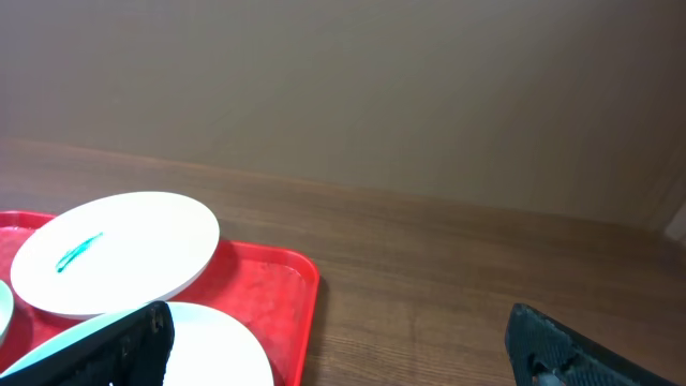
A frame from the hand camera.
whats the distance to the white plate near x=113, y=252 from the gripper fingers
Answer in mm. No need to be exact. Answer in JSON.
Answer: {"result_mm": 375}
